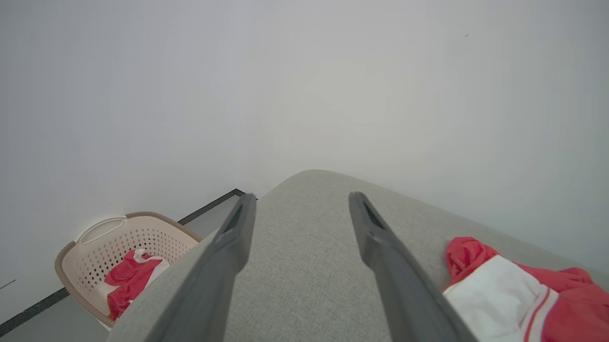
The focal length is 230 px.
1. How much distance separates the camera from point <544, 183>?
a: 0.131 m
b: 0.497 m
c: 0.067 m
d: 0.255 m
b
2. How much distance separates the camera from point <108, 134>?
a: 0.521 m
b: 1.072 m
a
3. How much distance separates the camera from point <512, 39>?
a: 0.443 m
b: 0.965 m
a
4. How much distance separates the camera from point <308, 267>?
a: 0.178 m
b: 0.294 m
b
